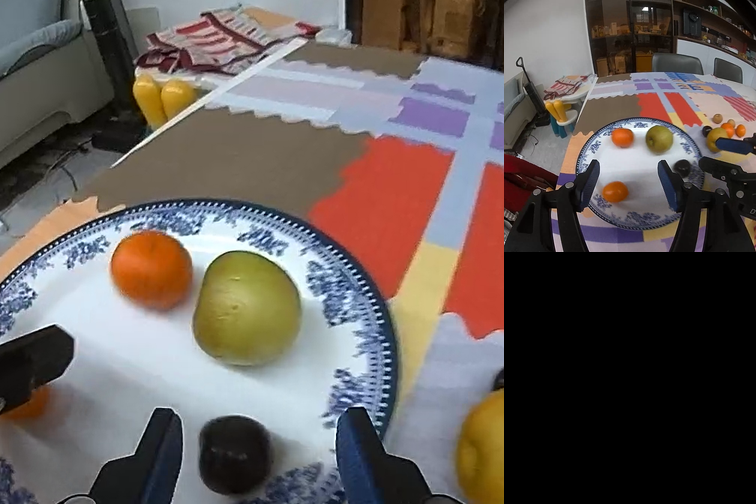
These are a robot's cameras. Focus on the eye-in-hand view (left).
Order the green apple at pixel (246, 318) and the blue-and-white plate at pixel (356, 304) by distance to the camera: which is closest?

green apple

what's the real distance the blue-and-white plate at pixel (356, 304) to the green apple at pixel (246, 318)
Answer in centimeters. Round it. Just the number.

6

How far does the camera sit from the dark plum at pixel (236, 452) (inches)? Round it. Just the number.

6

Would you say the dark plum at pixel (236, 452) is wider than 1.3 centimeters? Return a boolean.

true

